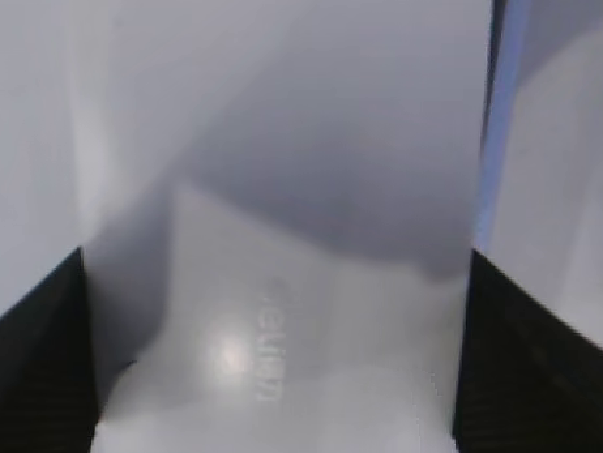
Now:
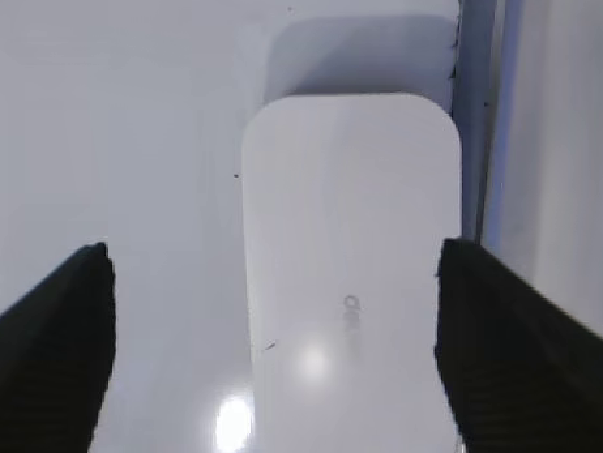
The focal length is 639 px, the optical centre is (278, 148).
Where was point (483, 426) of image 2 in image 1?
on the gripper
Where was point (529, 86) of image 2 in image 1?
out of view
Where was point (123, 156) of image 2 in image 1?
out of view
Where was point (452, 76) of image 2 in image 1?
out of view
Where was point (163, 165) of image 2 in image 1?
out of view
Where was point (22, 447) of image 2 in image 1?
on the gripper
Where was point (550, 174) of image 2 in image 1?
[584, 65]
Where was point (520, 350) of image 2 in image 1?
on the gripper
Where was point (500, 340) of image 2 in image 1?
on the gripper
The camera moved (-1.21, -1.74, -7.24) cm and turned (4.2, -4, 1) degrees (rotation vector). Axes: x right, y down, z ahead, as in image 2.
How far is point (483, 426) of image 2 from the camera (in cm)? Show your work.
Same point in image 1: it moves with the camera, so can't triangulate
Depth ≈ 9.9 cm
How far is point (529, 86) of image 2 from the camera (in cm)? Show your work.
Same point in image 1: out of view, so can't triangulate
Depth ≈ 20.1 cm
